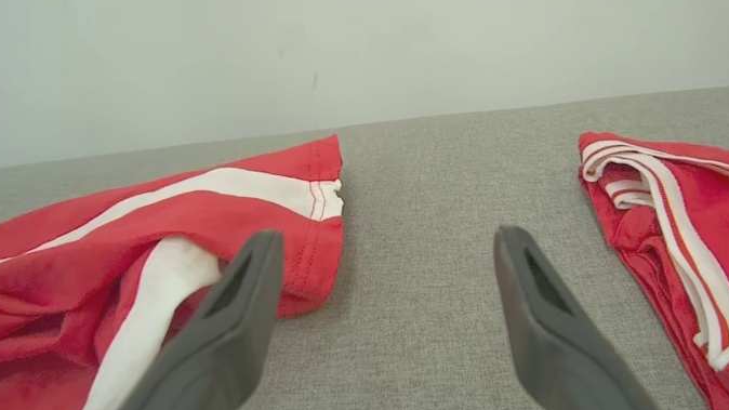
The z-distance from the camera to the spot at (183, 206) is 25 cm.
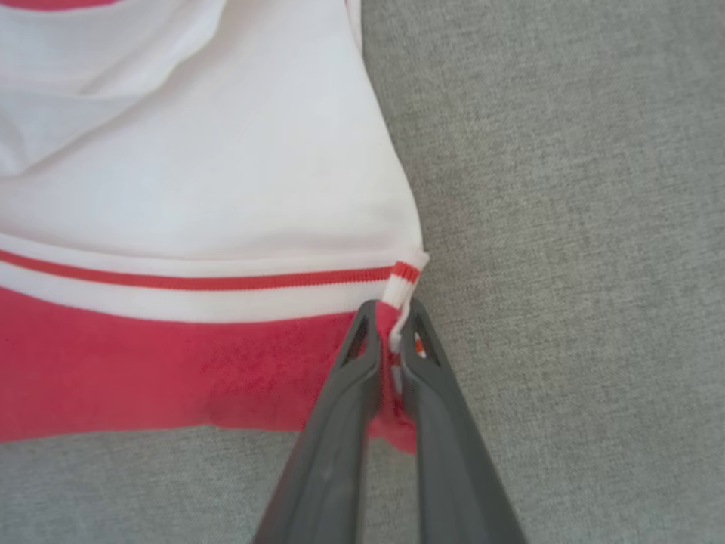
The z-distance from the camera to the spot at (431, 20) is 11 cm.
